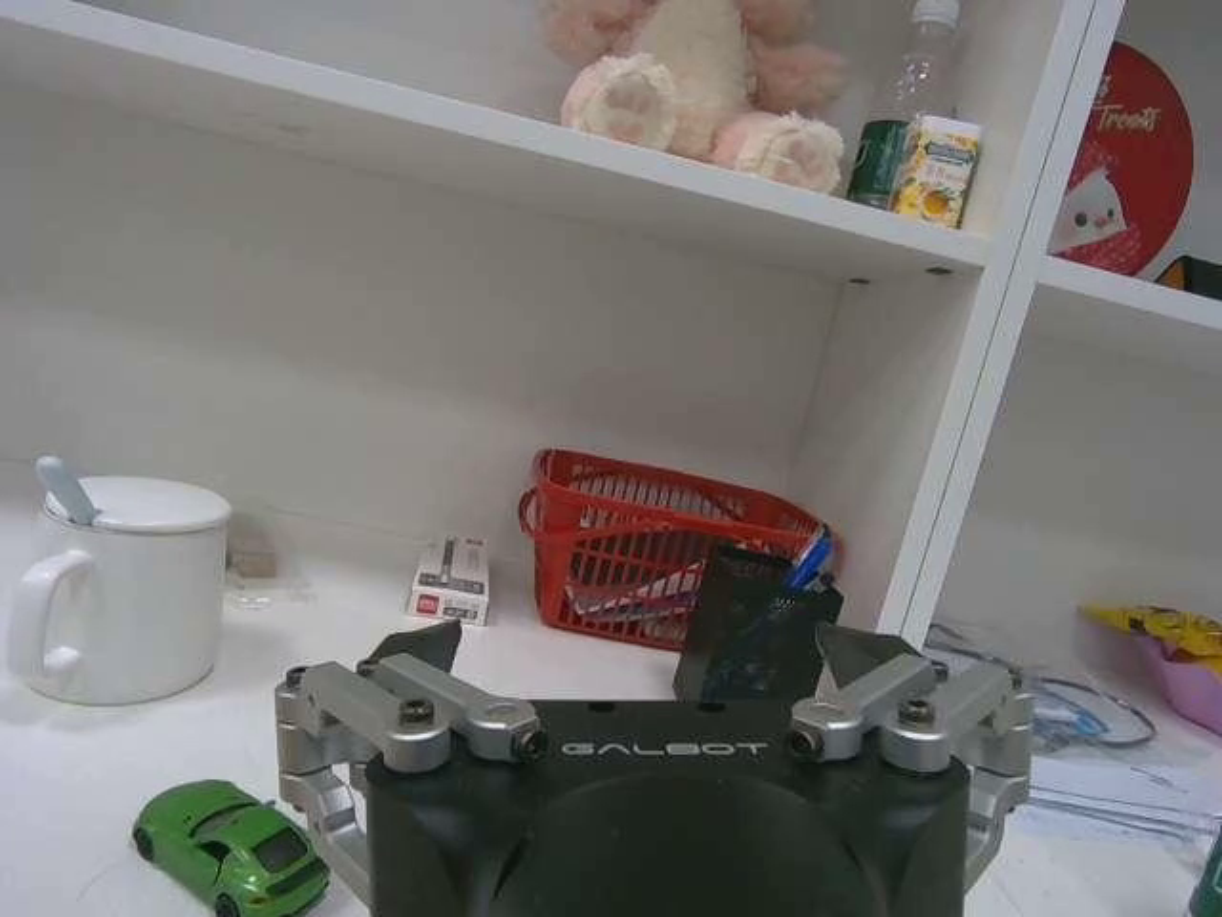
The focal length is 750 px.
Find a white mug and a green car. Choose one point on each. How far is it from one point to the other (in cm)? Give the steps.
White mug: at (117, 612), depth ~ 35.8 cm
Green car: at (226, 845), depth ~ 26.8 cm
Difference in the image plane ~ 11.8 cm
Depth difference = 35.8 - 26.8 = 9.0 cm
Distance = sqrt(difference in the image plane**2 + depth difference**2) = sqrt(11.8**2 + 9.0**2) = 14.8 cm
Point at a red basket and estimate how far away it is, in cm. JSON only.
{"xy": [625, 533], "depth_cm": 54.2}
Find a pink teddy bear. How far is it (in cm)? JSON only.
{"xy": [707, 81], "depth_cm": 54.3}
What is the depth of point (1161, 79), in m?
0.628
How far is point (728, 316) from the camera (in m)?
0.711
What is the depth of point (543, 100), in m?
0.662
